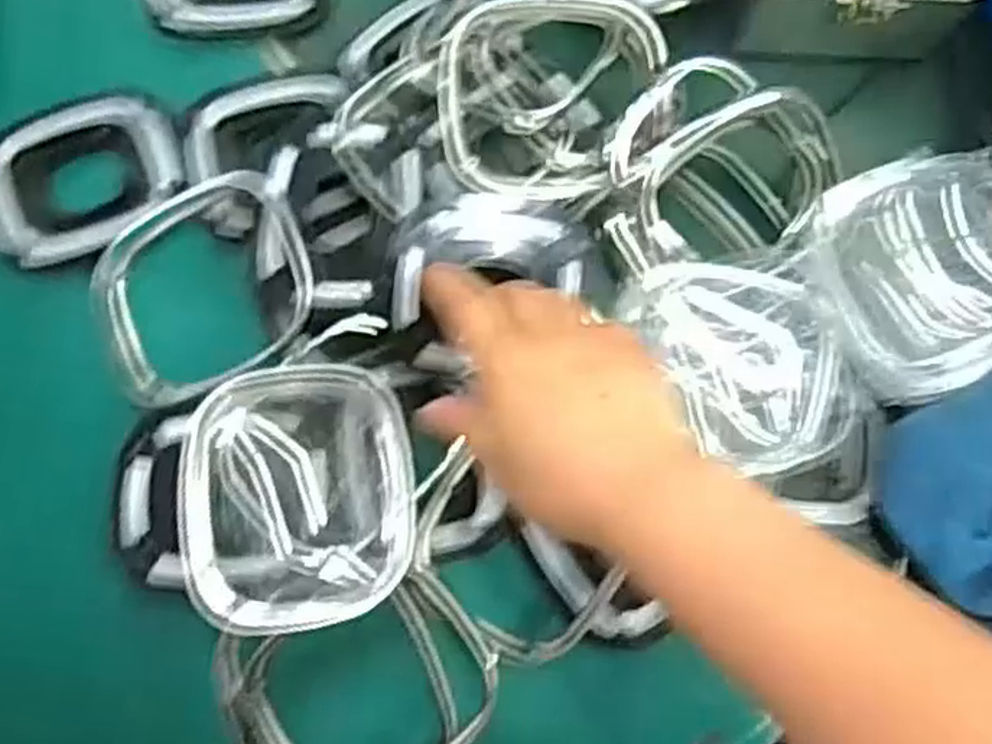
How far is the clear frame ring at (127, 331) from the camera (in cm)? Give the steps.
Edge pixels: (104, 337), (303, 237)
Real span ≈ 11.9 cm
Span in pixels = sqrt((303 - 104)^2 + (337 - 237)^2) = 223 px
Focal length ≈ 960 px
Depth = focal length * real span / span in pixels = 960 * 11.9 / 223 = 51.2 cm
